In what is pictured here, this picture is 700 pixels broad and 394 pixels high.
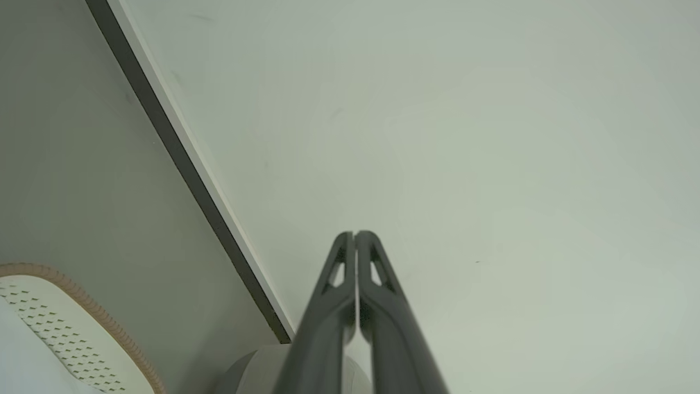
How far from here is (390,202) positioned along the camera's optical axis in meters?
0.72

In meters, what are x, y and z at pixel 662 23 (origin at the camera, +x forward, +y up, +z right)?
(0.512, 0.269, 0.484)

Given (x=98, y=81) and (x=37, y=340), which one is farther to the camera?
(x=98, y=81)

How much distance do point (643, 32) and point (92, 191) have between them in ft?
2.99

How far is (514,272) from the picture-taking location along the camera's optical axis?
779 millimetres

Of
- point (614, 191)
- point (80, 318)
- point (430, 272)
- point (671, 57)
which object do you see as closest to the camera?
point (80, 318)

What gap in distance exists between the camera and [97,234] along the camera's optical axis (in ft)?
1.74

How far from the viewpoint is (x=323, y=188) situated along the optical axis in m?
0.72

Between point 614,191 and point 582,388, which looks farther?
point 582,388

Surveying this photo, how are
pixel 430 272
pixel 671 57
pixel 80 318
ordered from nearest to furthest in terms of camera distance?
pixel 80 318 → pixel 671 57 → pixel 430 272

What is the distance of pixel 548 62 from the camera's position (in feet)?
1.83

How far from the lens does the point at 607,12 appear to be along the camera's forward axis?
514mm

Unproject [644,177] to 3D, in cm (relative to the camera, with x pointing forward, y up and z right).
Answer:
(63.4, 3.8, 56.6)

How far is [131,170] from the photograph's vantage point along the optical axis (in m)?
0.62

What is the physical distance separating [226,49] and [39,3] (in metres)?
0.28

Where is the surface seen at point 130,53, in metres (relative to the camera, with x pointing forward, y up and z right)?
(0.616, 0.262, -0.401)

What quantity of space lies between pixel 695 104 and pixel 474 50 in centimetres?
39.6

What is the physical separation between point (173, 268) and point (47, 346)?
0.982 feet

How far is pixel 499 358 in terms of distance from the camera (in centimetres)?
93.7

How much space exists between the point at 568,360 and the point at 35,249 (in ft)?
3.96

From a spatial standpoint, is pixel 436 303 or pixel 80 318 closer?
pixel 80 318

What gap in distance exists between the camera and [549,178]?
0.66 meters

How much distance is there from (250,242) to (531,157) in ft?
2.11
